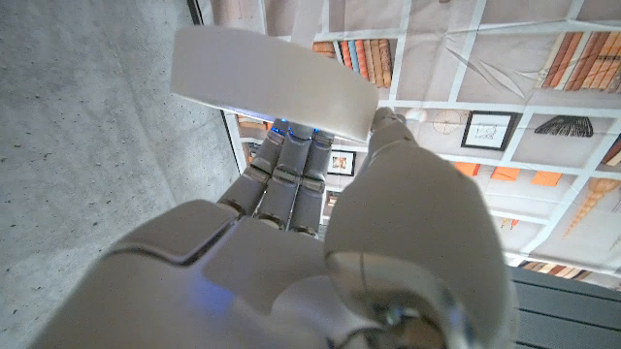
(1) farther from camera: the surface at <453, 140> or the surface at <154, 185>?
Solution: surface at <154, 185>
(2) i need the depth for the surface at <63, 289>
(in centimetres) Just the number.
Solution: 51.1
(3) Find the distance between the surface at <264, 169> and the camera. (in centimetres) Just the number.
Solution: 12.2
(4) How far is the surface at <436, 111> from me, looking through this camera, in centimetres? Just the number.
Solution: 58.9
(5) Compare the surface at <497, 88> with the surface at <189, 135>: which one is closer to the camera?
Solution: surface at <497, 88>
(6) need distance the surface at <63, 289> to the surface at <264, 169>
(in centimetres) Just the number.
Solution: 72.8
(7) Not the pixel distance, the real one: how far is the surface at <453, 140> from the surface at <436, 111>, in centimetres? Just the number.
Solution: 9.6
